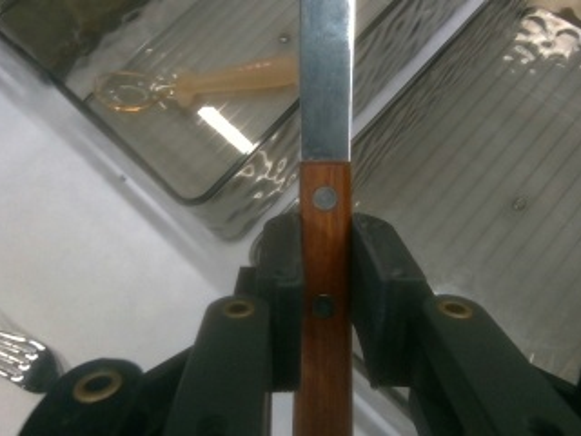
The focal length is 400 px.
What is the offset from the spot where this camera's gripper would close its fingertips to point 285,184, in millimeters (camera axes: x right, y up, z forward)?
(-11, 26, 115)

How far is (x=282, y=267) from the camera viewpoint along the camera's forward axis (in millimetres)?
75

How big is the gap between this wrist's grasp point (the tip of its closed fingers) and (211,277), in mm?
131

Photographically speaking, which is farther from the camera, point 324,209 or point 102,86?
point 102,86

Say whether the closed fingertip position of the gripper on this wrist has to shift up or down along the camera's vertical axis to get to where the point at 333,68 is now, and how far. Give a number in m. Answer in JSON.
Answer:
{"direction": "up", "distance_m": 0.039}

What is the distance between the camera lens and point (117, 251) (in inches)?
9.32

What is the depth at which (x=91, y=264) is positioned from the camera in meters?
0.23

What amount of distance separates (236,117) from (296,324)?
0.21m

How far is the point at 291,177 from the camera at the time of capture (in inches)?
8.92

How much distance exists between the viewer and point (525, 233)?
220 millimetres

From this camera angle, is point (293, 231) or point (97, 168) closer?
point (293, 231)

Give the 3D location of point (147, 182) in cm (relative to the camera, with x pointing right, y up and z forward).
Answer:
(-9.0, 2.2, 24.8)

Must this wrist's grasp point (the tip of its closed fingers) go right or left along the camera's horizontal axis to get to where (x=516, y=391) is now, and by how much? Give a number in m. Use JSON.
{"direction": "right", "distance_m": 0.021}

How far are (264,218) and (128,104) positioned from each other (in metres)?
0.12

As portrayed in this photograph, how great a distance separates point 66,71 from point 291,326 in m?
0.28

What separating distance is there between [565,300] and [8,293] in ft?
1.03

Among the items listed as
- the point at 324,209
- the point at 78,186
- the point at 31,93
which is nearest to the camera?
the point at 324,209

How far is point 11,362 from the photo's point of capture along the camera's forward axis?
0.22 m

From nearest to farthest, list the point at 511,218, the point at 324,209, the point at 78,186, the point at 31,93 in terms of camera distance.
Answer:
1. the point at 324,209
2. the point at 511,218
3. the point at 78,186
4. the point at 31,93

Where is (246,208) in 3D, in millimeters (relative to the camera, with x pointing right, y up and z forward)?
(-23, 5, 203)

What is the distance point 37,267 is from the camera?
0.24m

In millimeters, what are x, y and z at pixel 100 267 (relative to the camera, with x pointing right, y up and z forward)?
(-113, -30, 234)

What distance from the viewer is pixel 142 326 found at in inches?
8.76

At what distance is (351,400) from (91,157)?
23.6 cm

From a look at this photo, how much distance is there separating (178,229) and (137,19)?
163mm

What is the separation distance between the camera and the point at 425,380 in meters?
0.07
